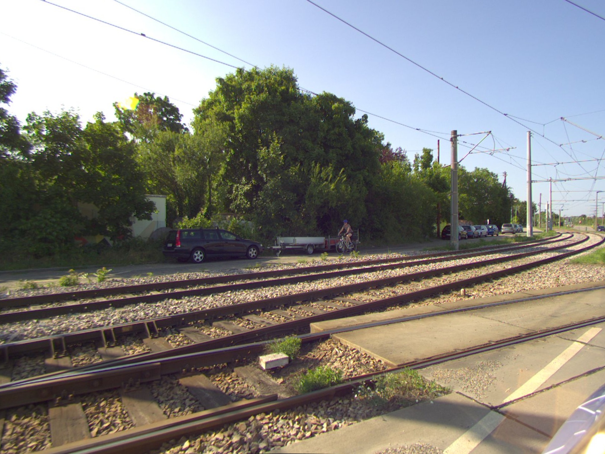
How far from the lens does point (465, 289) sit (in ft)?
30.8

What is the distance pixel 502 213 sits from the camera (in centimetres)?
7618

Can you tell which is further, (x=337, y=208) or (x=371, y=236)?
(x=371, y=236)

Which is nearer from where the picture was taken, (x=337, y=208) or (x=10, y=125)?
(x=10, y=125)

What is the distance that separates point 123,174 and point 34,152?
5029mm

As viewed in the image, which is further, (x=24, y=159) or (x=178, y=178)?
(x=178, y=178)

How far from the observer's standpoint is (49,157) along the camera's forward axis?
15.3 metres

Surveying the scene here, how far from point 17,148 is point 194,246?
8.21 metres

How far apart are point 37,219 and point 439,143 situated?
3692cm

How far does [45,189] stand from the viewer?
15.2m

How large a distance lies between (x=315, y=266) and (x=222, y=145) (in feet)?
42.6

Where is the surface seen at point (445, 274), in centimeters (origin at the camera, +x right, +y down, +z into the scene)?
(446, 144, 1192)

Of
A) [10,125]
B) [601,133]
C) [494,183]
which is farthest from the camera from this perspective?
[494,183]

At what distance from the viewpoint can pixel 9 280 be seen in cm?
1135

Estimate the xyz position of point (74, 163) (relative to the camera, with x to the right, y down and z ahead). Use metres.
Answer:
(-9.77, -2.61, 15.70)

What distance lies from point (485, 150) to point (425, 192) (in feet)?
27.9

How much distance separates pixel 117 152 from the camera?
1675 cm

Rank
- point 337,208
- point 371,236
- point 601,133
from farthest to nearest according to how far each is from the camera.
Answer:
1. point 371,236
2. point 337,208
3. point 601,133

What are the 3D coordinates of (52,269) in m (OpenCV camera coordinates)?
(-9.28, 1.52, 13.63)

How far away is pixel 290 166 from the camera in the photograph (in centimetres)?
2398

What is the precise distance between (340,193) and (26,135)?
1673cm

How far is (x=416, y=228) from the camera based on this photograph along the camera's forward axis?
3444 centimetres

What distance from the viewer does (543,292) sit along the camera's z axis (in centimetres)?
809
